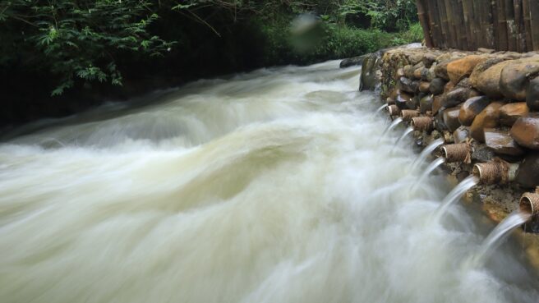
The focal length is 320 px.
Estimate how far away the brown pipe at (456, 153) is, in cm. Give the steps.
Opposite edges: (441, 150), (471, 150)
Physical size ≈ 23.5 cm
Size in pixels = 471 − 441 = 30 px
Depth = focal length × physical size ÷ size in pixels = 320 × 23.5 ÷ 30 = 250.7 cm
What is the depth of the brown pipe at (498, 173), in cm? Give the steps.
Opposite edges: (472, 171), (517, 171)
Physical size ≈ 29.3 cm
Size in pixels = 517 − 472 = 45 px
Depth = focal length × physical size ÷ size in pixels = 320 × 29.3 ÷ 45 = 208.4 cm
